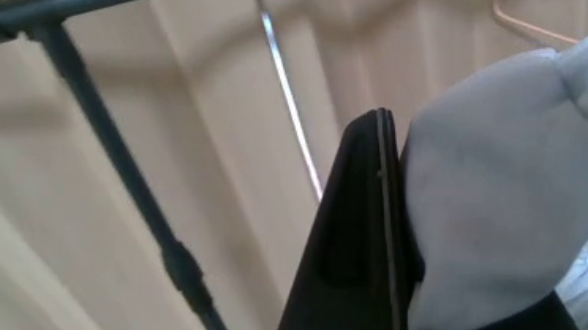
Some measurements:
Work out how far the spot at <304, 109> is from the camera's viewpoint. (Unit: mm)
Roughly 653 millimeters.
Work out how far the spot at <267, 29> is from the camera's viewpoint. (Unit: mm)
Roughly 592 millimeters.
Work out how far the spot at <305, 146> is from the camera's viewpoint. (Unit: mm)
Roughly 690 millimeters.
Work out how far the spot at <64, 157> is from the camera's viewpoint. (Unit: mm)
Roughly 726 millimeters.
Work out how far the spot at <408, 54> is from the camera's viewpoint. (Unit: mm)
Roughly 667 millimeters.
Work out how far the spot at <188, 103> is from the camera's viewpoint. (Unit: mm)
Roughly 709 millimeters.
